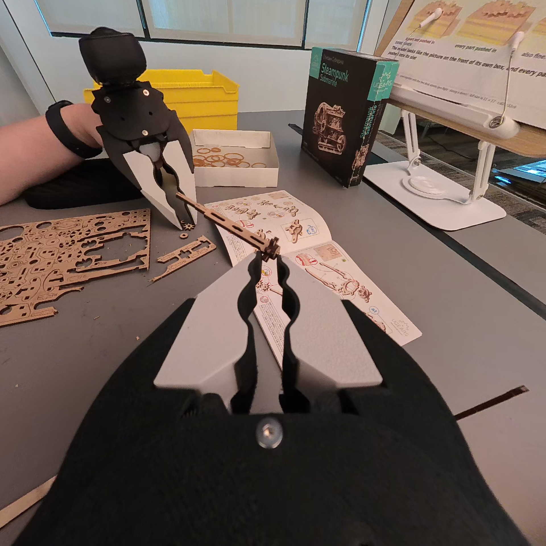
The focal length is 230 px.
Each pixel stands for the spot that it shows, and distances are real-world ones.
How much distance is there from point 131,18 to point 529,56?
2.92 metres

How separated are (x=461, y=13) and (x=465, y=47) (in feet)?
0.16

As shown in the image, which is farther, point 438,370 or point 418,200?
point 418,200

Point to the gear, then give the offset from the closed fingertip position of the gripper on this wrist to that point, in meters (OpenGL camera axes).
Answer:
(189,226), offset (-0.114, 0.050, -0.162)

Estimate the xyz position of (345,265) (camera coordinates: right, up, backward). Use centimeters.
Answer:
(9.0, 0.9, -28.2)

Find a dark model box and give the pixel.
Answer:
(345, 115)

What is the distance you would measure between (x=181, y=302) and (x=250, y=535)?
0.22 meters

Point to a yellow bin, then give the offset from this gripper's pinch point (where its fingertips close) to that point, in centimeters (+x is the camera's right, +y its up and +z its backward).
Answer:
(201, 97), offset (-14.3, 34.1, -30.9)

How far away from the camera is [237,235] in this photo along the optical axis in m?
0.15

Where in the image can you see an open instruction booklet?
(298,260)

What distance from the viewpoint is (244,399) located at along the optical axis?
177 millimetres

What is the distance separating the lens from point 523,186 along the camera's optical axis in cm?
207.0

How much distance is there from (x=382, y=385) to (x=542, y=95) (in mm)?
351

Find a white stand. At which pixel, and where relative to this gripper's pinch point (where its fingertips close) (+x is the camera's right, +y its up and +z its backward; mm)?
[437, 189], offset (299, 138, -261)

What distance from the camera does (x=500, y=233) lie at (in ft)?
1.15

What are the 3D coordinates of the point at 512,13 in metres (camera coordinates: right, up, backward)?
(0.257, 0.279, -0.246)

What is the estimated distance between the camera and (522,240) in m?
0.34

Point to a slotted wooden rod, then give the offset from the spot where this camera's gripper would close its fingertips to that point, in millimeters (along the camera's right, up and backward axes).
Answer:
(224,223), offset (-30, 19, 4)

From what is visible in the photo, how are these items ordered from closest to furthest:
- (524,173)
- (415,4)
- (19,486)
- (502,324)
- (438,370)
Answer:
(19,486) → (438,370) → (502,324) → (415,4) → (524,173)

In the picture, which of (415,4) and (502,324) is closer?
(502,324)

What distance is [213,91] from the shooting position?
0.46 meters

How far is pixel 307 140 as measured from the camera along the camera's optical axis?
499mm

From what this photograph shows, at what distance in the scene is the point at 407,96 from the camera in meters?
0.32
